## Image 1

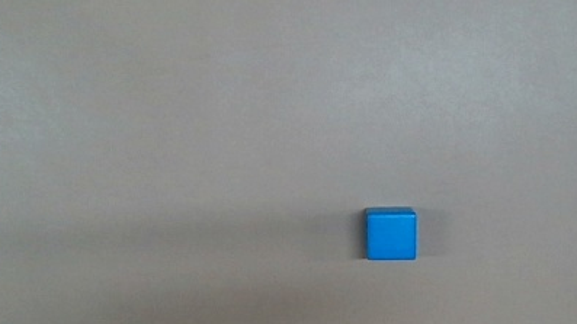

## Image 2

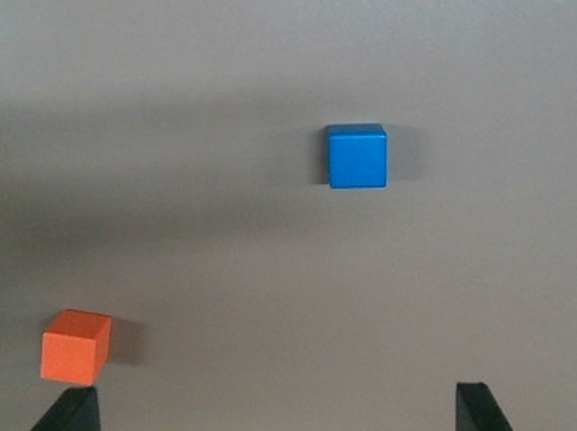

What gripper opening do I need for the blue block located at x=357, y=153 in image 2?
5.2 cm
